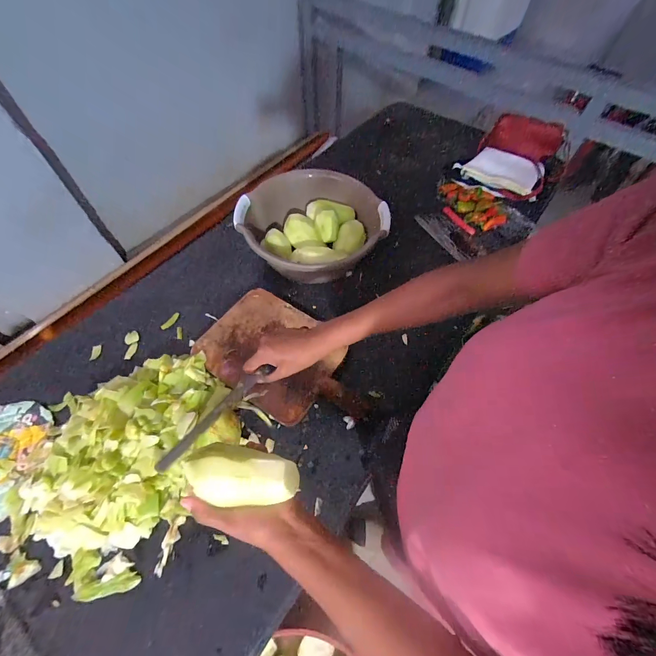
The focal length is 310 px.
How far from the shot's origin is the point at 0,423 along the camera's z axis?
2.070ft

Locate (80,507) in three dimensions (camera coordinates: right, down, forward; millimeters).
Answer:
(-416, 301, 527)

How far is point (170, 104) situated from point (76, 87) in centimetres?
25.6

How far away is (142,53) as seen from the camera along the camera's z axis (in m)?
0.696

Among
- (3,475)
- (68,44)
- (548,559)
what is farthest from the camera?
(68,44)

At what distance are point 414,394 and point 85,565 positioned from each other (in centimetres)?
65.1

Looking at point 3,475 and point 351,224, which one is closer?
point 3,475

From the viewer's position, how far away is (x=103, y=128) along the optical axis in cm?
97.3

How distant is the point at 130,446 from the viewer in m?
0.568

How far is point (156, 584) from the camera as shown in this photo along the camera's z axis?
20.24 inches

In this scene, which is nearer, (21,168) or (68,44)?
(68,44)

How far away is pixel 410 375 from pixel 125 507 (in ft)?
1.894

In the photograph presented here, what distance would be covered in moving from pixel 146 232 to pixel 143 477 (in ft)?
4.033

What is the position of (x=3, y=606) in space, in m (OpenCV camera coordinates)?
(-0.515, 0.442, 0.498)

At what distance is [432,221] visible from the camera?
0.972m

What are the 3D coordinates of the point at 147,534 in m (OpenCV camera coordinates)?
(-0.313, 0.356, 0.542)

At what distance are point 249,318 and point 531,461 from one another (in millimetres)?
632

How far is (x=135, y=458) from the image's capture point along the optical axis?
0.561 metres

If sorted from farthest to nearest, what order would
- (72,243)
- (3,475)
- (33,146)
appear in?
1. (72,243)
2. (33,146)
3. (3,475)

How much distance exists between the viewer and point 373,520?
548mm

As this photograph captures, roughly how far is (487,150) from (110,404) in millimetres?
1340

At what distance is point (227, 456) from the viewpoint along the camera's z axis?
0.373 metres

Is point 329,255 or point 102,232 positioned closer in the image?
point 329,255
